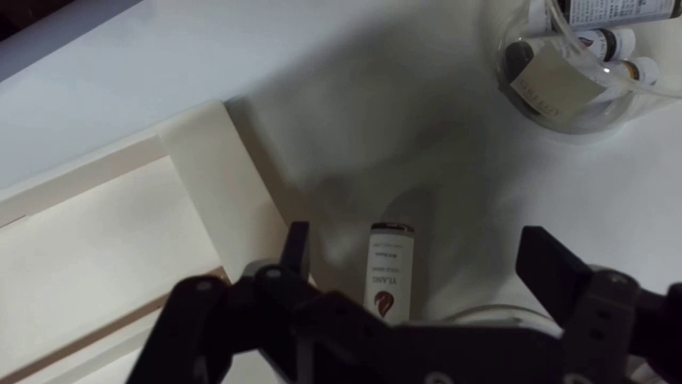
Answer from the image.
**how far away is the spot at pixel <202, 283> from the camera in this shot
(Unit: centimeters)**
10.6 centimetres, roughly.

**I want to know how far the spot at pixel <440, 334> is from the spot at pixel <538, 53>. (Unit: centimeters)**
Best guess: 18.1 centimetres.

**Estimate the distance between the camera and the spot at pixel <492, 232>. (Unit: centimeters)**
It's 23.1 centimetres away.

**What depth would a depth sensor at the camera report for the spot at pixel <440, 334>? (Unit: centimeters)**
Estimated at 9.2 centimetres.

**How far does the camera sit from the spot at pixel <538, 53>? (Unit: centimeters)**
21.1 centimetres from the camera.

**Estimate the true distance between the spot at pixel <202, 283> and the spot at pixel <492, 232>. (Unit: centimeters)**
About 17.8 centimetres, straight-line.

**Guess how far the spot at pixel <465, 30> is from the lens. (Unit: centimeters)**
Maybe 26.4 centimetres.

